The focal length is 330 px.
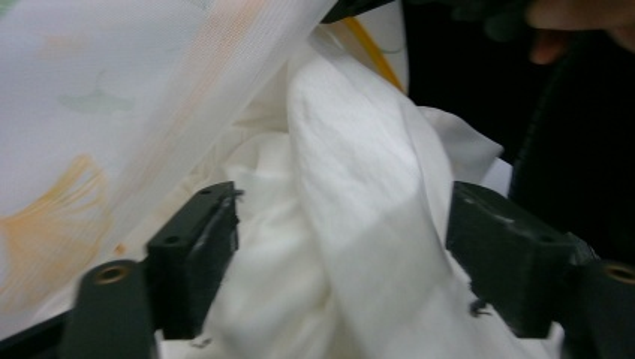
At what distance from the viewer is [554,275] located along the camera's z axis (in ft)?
0.21

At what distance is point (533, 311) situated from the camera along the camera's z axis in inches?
2.58

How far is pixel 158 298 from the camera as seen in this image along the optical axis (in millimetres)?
67

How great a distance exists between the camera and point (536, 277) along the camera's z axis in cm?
6.5

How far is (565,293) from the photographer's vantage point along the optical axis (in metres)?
0.07

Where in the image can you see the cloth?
(352, 225)

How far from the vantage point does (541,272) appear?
0.211 feet

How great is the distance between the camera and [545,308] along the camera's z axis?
0.07 m
